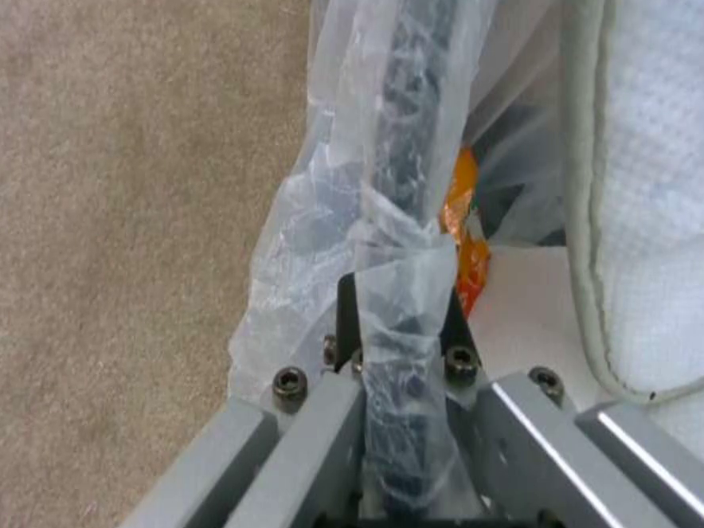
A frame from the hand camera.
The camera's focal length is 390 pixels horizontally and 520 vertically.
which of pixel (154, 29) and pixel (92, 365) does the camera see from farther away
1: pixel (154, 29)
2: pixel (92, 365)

1

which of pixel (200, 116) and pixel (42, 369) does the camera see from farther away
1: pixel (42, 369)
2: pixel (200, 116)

2

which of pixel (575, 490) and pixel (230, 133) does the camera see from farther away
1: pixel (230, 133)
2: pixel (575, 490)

1

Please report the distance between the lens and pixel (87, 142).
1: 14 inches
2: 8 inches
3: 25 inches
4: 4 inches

1

